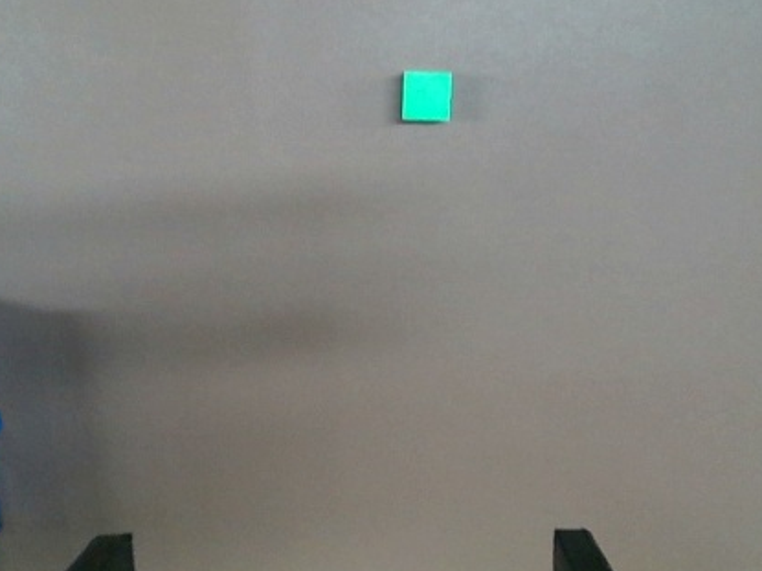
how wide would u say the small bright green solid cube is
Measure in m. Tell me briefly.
Looks like 0.036 metres.

